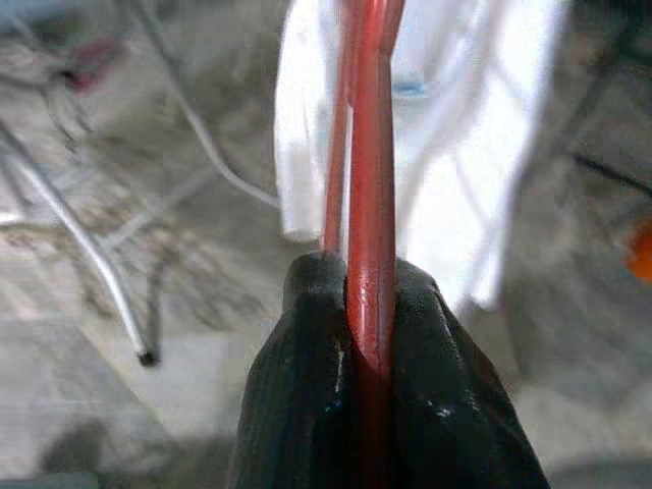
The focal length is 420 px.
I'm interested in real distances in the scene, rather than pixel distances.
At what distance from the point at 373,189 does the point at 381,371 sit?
0.098 feet

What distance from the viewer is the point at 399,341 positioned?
6.1 centimetres

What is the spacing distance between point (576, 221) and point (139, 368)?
106.9 centimetres

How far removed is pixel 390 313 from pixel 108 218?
105.0 centimetres

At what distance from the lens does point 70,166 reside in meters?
1.042

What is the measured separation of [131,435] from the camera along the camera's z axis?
0.759 meters

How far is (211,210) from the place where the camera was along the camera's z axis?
3.332ft

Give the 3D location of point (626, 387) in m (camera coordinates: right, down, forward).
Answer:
(0.598, 0.287, 0.828)

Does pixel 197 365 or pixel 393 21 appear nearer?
pixel 393 21

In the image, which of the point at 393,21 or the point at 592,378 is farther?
the point at 592,378

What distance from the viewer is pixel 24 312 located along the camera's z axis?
2.793 feet

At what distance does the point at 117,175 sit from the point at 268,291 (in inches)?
19.57

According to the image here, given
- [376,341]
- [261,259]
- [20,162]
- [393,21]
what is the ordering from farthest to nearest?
[261,259], [20,162], [393,21], [376,341]

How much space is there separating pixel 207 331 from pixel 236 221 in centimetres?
27.9

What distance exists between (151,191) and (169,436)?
1.870 ft

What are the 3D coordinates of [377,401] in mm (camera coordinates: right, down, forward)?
(7, 23, 60)

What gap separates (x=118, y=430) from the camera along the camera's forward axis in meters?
0.760

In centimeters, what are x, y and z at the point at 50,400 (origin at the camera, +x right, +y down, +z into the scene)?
(-52.0, 29.2, 77.2)

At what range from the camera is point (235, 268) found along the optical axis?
940 millimetres

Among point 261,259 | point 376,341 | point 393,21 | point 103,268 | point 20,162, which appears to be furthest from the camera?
point 261,259

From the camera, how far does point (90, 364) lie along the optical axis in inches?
31.87

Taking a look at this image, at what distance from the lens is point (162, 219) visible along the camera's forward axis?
0.986 meters

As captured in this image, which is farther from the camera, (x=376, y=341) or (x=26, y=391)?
(x=26, y=391)
